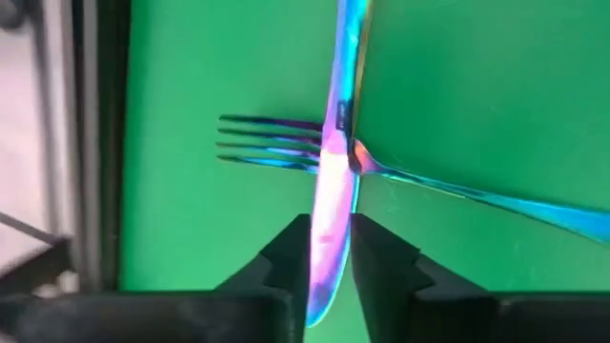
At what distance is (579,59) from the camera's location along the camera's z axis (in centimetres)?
10.3

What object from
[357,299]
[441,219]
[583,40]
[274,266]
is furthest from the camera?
[357,299]

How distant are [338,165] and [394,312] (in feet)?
0.23

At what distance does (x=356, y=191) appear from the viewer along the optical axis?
0.14m

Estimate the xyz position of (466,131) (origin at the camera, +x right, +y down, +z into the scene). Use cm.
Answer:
(6.2, -1.7, 12.0)

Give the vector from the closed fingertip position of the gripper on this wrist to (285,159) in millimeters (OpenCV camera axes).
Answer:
(-20, -26, 34)

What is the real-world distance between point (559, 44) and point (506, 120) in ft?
0.09

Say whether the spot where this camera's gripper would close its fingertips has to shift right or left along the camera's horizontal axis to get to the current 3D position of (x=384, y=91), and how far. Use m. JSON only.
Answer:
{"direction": "right", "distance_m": 0.021}

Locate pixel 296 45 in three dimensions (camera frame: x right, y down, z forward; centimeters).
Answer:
(-0.4, -5.2, 12.5)

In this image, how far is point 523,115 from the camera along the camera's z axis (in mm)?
113

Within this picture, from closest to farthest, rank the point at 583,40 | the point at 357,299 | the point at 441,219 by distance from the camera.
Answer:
1. the point at 583,40
2. the point at 441,219
3. the point at 357,299

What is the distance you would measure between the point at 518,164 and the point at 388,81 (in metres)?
0.06

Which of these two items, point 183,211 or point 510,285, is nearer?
point 510,285

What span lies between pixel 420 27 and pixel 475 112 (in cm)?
3.8

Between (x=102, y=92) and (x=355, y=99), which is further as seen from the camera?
(x=102, y=92)

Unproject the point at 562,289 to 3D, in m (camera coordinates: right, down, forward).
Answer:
(0.108, 0.049, 0.130)

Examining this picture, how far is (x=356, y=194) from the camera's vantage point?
13.8 cm

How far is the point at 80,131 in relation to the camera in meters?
0.15

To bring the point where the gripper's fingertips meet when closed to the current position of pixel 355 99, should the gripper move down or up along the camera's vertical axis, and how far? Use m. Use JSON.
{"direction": "up", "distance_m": 0.049}

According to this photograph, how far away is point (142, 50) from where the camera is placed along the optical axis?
0.473 feet

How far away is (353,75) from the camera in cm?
12.1

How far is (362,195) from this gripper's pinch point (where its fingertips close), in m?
0.04

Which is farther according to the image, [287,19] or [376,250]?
[287,19]

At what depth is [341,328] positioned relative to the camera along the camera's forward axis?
6.62 inches

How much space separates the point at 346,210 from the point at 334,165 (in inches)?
0.79

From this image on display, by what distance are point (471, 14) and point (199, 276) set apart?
18.4 centimetres

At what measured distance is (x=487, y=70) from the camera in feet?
0.36
